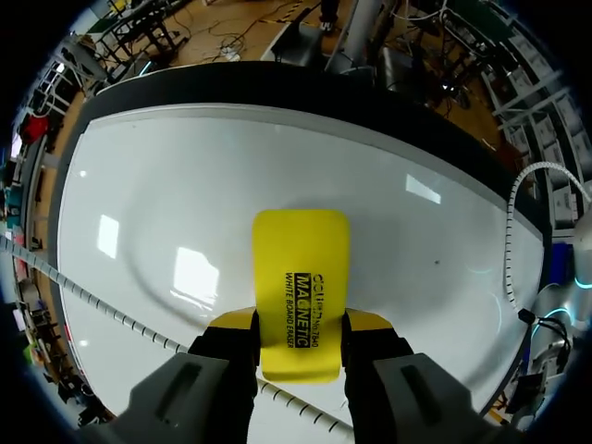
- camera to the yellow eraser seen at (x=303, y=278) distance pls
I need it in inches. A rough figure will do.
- 3 in.
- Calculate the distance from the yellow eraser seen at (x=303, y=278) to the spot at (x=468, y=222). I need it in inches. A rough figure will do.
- 7 in.
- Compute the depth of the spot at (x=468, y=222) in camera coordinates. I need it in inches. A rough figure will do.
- 5 in.
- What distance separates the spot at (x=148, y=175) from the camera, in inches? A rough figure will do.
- 5 in.
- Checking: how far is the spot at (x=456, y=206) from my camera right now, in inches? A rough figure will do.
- 5 in.
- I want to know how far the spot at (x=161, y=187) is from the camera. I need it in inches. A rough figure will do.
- 5 in.
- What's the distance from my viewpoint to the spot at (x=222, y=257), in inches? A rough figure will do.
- 5 in.
